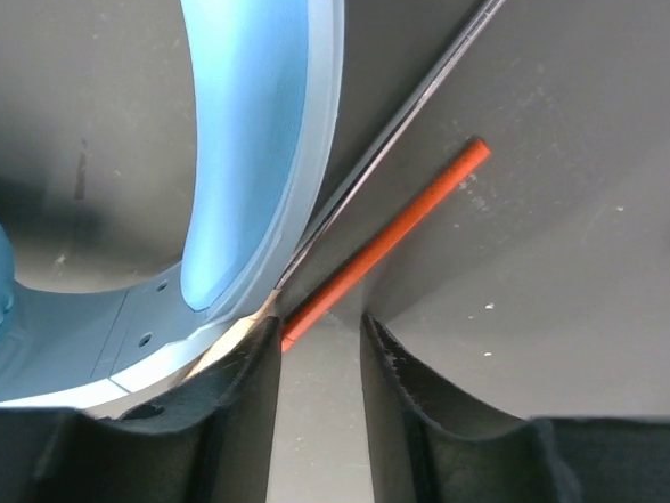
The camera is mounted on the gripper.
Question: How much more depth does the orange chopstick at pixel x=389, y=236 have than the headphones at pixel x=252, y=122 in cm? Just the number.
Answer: 4.8

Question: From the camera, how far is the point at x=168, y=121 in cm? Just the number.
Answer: 11.4

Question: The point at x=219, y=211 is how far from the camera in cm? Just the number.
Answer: 9.1

